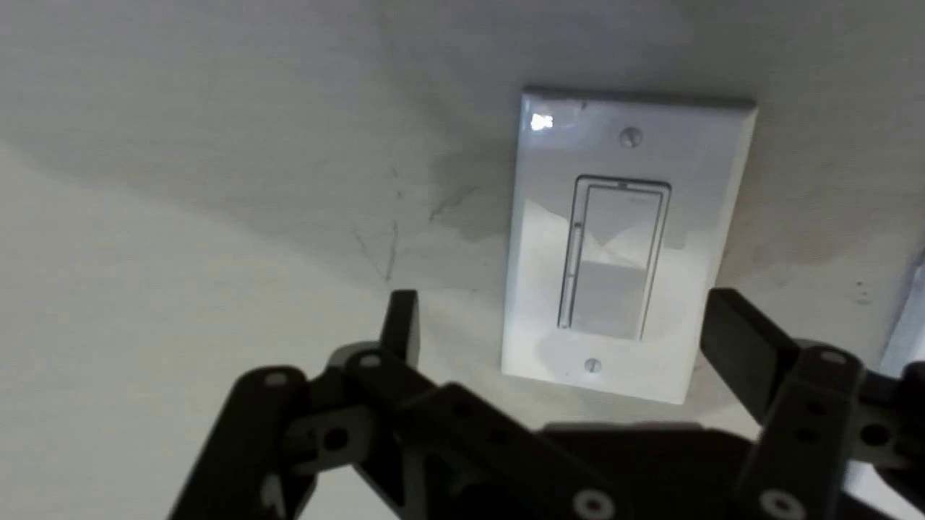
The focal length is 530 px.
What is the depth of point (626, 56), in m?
0.18
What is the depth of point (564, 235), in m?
0.20
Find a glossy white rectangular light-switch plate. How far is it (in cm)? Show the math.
Pixel: (631, 163)
Endpoints: (511, 233), (721, 253)
Size in the image = sqrt((721 - 511)^2 + (253 - 233)^2) = 211 px
Actual size ≈ 7.7 cm
Distance from the camera = focal length * actual size / size in the image = 530 * 7.7 / 211 = 19.3 cm
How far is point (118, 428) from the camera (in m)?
0.31
